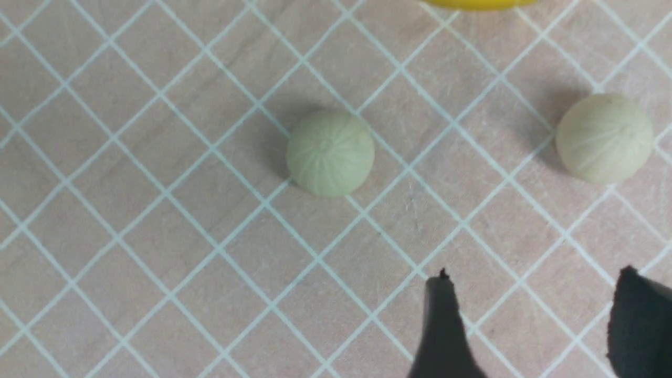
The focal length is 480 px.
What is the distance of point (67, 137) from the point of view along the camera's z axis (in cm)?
30.0

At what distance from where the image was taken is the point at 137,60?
0.30m

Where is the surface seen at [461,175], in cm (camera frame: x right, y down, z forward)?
(7.2, -1.4, 30.0)

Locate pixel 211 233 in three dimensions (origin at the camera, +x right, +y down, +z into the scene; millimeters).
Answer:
(-83, 22, 295)

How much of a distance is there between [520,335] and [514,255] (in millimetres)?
48

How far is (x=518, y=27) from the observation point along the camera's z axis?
1.005 feet

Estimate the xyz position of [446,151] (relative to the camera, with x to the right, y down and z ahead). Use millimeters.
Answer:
(64, -29, 301)

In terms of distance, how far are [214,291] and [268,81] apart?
136 millimetres

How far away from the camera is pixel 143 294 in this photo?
0.958 ft

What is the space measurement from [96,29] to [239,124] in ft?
0.36

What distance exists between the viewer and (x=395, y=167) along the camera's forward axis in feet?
0.98

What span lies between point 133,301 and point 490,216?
225 millimetres

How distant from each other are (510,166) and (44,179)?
0.29m

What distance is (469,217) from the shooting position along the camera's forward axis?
29.8 centimetres

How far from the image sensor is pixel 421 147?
0.30 metres

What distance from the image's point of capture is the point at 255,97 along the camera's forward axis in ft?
0.99

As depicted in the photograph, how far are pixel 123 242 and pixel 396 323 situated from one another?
176 mm

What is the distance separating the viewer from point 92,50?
0.30 m
